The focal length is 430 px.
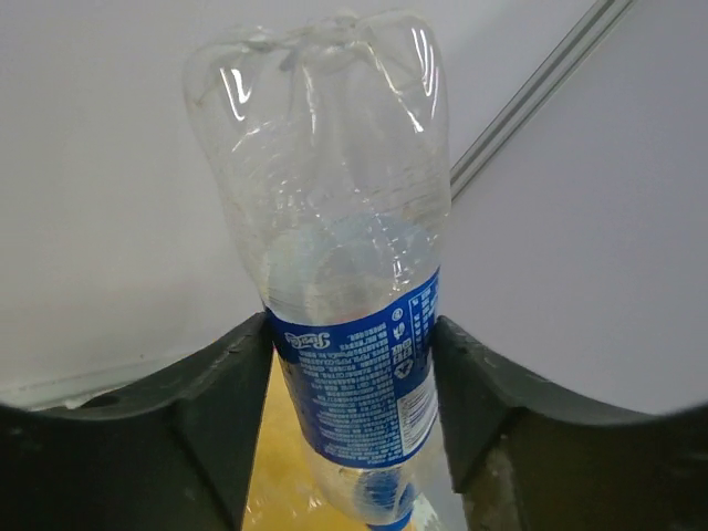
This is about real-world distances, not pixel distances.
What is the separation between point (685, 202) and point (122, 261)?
62.9 centimetres

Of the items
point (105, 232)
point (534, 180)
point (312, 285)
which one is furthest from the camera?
point (534, 180)

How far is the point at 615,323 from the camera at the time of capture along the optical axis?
0.56 metres

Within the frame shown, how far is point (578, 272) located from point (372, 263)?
1.809 ft

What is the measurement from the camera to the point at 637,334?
54.9 centimetres

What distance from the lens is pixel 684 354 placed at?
0.52 metres

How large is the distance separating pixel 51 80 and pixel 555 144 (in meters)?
0.58

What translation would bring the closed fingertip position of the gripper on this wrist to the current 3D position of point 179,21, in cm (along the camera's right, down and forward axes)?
(-11.1, -17.9, 12.5)

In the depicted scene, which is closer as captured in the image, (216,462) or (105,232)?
(216,462)

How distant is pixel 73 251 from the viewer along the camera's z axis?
366mm

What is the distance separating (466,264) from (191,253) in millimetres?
417

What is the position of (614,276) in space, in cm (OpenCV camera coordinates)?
(34.0, 0.8, 56.2)

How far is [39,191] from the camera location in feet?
1.00

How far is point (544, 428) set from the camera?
0.199 feet

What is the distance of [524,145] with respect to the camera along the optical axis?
24.48 inches

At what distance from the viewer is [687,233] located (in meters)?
0.51

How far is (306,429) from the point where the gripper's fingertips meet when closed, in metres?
0.04

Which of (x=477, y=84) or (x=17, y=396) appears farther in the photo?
(x=477, y=84)

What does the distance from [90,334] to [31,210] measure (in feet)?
0.66

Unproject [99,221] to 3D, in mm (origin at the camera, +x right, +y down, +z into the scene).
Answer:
(-215, -40, 358)

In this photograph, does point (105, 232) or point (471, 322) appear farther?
point (471, 322)

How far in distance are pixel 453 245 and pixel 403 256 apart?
1.933ft

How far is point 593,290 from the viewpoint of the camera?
579 mm

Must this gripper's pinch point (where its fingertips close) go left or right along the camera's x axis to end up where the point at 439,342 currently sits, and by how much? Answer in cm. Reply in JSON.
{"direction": "right", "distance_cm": 2.8}

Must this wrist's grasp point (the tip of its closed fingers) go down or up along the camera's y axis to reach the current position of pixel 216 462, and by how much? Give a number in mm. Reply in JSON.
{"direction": "down", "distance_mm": 23}

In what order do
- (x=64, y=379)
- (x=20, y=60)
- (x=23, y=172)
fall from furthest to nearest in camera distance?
1. (x=64, y=379)
2. (x=23, y=172)
3. (x=20, y=60)

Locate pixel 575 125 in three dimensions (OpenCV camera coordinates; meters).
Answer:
(0.298, -0.195, 0.578)
